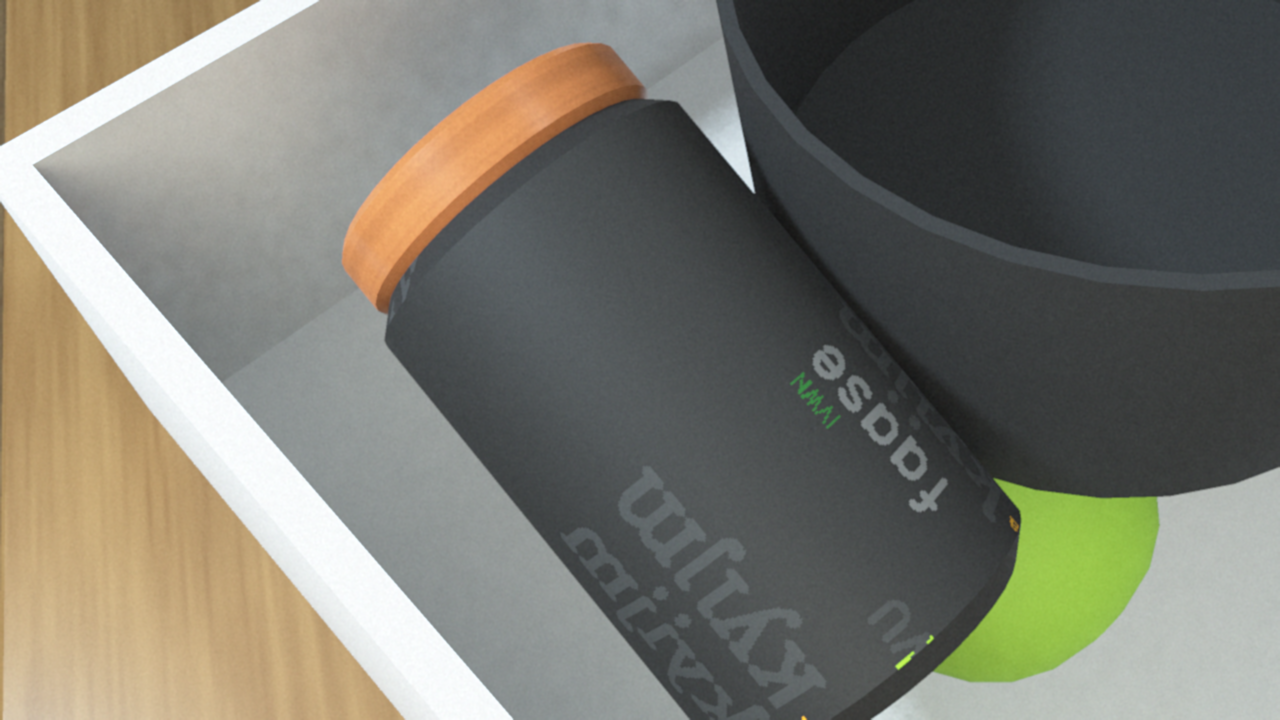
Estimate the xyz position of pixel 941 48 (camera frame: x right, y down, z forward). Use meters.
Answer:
(0.084, -0.087, 0.329)

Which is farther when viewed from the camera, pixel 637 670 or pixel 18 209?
pixel 637 670

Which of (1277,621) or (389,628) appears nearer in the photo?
(389,628)

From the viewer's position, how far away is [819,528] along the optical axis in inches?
8.18

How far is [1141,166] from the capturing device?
0.300 metres

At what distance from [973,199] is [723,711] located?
153mm

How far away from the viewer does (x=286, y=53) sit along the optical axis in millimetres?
301

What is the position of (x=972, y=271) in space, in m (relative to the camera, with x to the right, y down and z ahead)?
(0.056, -0.015, 0.200)

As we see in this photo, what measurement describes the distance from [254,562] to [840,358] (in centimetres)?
20.6

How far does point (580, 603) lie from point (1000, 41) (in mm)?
197

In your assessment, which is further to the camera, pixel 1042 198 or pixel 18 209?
pixel 1042 198

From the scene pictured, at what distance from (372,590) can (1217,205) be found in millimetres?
221

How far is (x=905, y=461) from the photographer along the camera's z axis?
21.6cm

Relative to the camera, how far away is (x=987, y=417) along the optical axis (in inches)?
9.66

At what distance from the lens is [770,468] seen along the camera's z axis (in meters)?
0.208

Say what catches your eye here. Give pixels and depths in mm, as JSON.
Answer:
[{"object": "jar", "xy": [680, 398], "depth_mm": 209}]

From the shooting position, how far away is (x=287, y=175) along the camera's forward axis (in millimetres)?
331

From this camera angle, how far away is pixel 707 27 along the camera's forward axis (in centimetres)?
44.2
